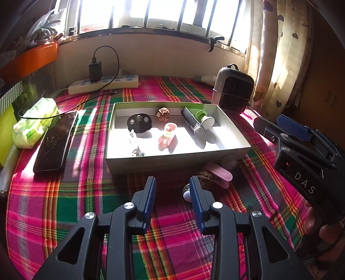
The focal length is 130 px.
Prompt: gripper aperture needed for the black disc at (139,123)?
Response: approx. 1.9 inches

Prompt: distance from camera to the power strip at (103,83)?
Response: approx. 14.0 inches

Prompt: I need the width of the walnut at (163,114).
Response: approx. 1.1 inches

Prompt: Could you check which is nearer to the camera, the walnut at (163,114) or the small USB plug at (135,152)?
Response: the small USB plug

